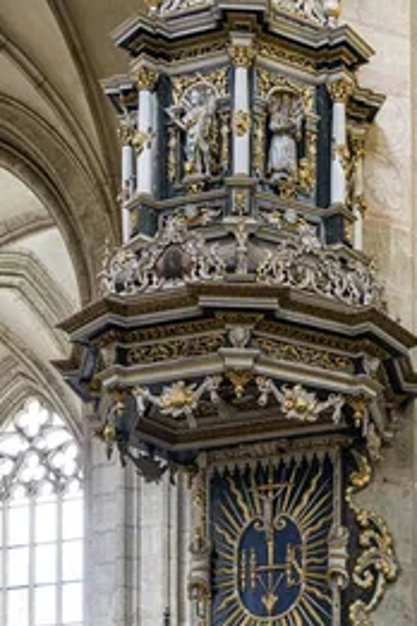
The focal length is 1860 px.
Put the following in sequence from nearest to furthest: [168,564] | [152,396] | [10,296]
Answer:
[152,396] → [168,564] → [10,296]

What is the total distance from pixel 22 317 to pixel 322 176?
58.7 feet

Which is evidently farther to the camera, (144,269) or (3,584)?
(3,584)

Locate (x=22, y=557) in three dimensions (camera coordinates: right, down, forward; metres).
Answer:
(-2.82, 3.71, 28.15)

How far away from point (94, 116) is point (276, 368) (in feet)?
32.0

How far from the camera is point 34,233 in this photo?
78.5 feet

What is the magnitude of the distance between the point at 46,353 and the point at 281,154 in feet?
60.1

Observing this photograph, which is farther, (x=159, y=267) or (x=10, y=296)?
(x=10, y=296)

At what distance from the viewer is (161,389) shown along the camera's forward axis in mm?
9383

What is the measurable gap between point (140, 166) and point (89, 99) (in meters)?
8.45

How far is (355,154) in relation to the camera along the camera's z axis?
33.5ft

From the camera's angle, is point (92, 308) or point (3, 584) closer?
point (92, 308)

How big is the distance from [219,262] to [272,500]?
150cm

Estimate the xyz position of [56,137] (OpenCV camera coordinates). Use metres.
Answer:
(-1.56, -1.78, 19.31)

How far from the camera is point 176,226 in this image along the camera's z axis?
962 cm

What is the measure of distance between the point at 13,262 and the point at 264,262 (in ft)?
55.0

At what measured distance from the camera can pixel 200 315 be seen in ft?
30.2

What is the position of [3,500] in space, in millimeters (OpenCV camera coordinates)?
(-3163, 2881, 28662)

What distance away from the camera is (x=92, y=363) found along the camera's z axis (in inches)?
386

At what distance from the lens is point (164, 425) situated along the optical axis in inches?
398

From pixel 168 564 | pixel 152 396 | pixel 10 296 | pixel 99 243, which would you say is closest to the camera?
pixel 152 396

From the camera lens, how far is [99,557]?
1733cm

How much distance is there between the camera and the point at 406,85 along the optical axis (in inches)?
429
